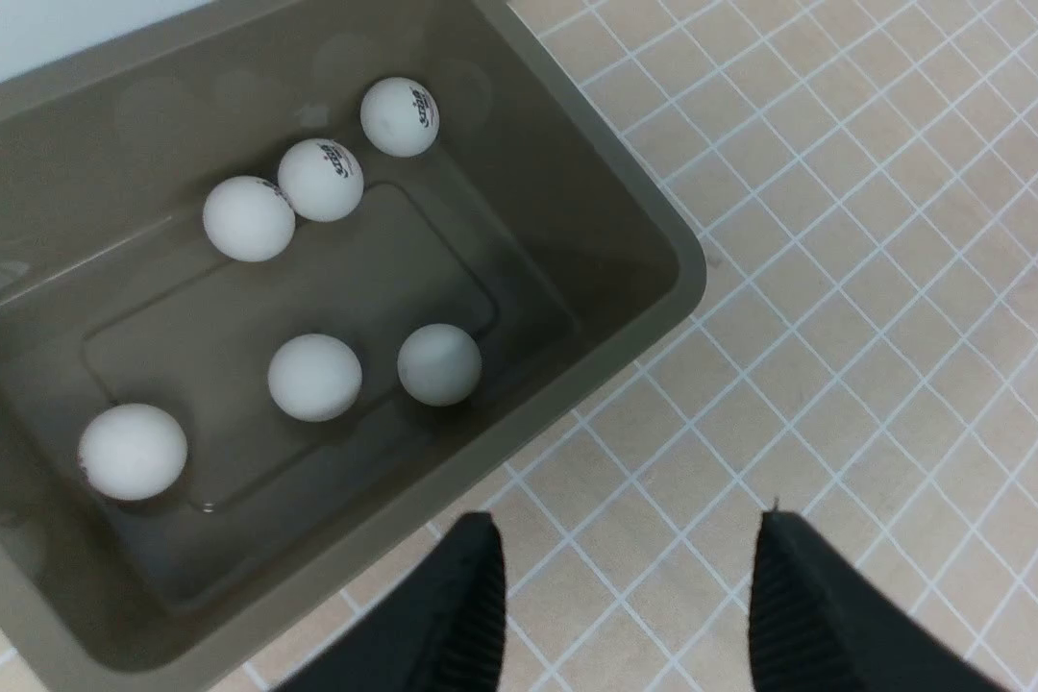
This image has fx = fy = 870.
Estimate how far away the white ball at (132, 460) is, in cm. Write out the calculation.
Physical size ≈ 4.0 cm
Endpoints: (132, 404), (132, 500)
Apparent size = 500 − 404 = 96 px
Distance from the camera = focal length × physical size / apparent size = 870 × 4.0 / 96 = 36.2 cm
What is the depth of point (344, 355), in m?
0.399
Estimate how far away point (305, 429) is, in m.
0.415
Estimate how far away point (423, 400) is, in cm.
41.8
